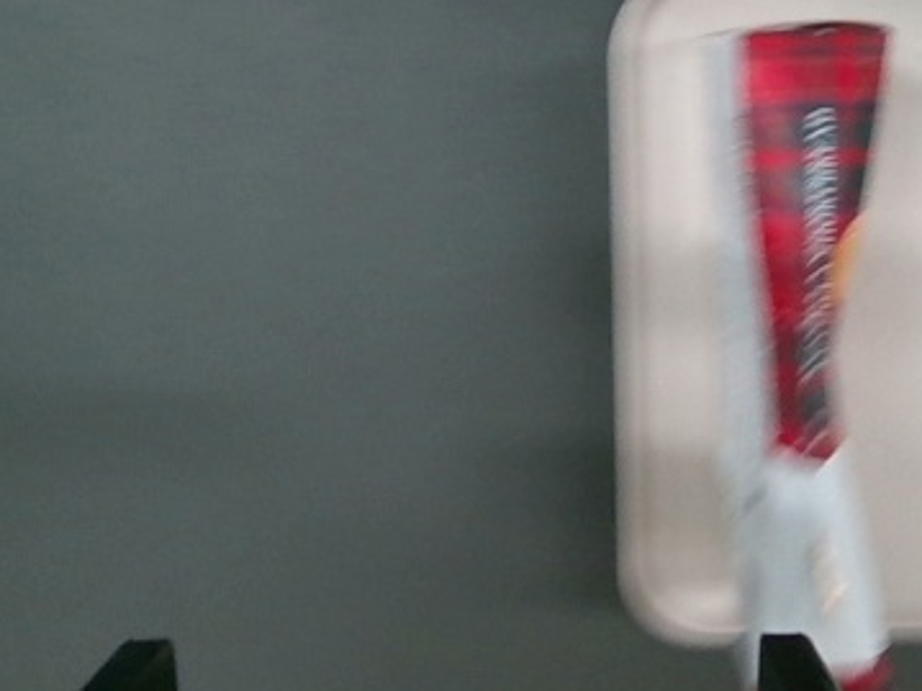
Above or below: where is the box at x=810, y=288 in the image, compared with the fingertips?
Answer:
above
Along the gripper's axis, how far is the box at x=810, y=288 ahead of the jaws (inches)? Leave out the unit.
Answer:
4.7
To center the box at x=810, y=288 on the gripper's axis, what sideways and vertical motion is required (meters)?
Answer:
right 0.089 / up 0.044
